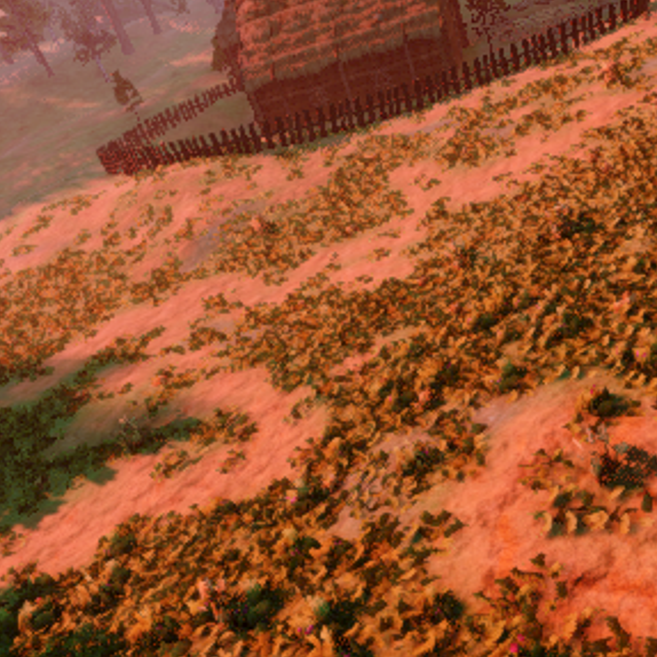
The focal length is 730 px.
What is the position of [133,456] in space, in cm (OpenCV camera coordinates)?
(-439, 300, 1689)

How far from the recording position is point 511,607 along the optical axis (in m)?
7.38

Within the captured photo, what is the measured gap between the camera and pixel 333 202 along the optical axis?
95.3ft

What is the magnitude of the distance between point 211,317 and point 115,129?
3983cm

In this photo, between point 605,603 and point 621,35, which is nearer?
point 605,603

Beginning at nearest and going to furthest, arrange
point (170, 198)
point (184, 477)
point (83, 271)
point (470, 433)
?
point (470, 433) → point (184, 477) → point (83, 271) → point (170, 198)

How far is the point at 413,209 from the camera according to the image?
1017 inches

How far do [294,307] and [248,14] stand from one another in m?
31.2

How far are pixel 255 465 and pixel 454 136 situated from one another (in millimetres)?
19573

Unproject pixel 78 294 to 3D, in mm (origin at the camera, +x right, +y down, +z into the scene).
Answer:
(-9508, -1174, 29266)

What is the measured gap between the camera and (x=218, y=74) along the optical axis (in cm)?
6331

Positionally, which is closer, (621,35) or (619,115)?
(619,115)

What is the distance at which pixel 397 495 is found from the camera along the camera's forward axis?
1046 centimetres

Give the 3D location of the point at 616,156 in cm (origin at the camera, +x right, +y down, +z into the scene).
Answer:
(843, -491, 2127)

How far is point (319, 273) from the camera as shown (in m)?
23.9

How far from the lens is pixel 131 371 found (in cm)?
2153

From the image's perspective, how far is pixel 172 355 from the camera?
69.6 ft

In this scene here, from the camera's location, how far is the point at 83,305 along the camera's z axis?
28.4 metres

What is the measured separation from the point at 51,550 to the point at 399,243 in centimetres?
1372

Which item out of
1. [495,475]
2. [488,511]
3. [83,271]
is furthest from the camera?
[83,271]

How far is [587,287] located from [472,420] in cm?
387

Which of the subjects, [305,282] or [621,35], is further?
[621,35]

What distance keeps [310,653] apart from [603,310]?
774 cm
